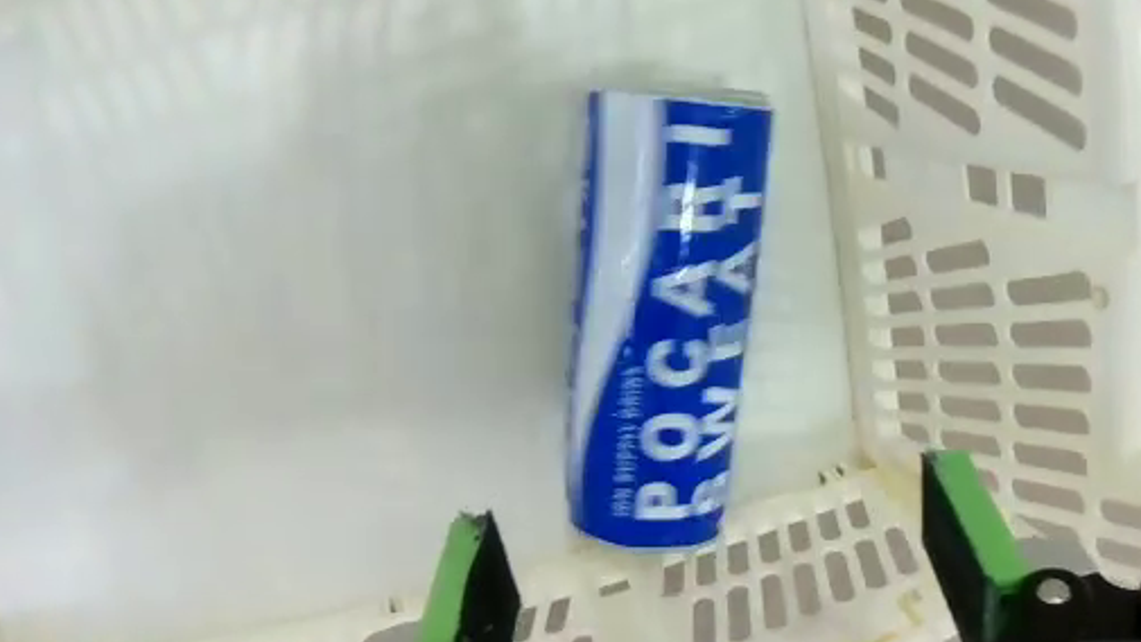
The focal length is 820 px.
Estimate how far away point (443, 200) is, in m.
0.238
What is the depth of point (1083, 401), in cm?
17.7
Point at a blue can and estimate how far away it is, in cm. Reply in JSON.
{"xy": [674, 163], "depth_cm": 20.6}
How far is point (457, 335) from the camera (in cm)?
24.9
